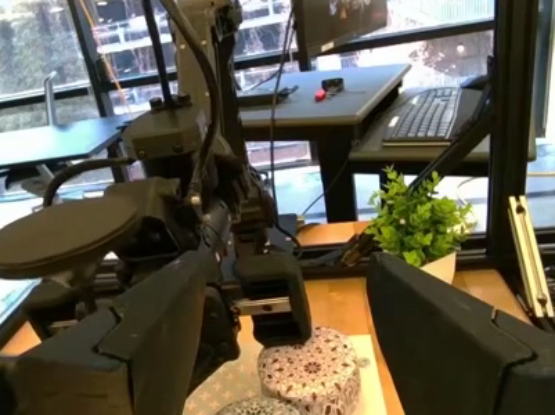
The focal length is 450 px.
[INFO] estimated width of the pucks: 56 millimetres
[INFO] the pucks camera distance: 280 millimetres
